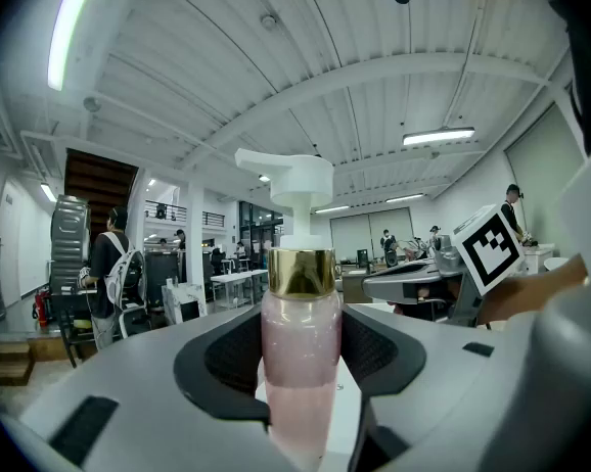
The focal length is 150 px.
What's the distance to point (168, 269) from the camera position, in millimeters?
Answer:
roughly 2201 mm
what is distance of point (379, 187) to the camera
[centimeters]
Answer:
roughly 409.7 cm
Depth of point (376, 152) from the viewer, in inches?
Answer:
roughly 97.5 in
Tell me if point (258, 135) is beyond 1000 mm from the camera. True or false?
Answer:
true
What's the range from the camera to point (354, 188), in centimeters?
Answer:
roughly 414.0 cm
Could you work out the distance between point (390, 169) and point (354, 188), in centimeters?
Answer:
roughly 121.6 cm
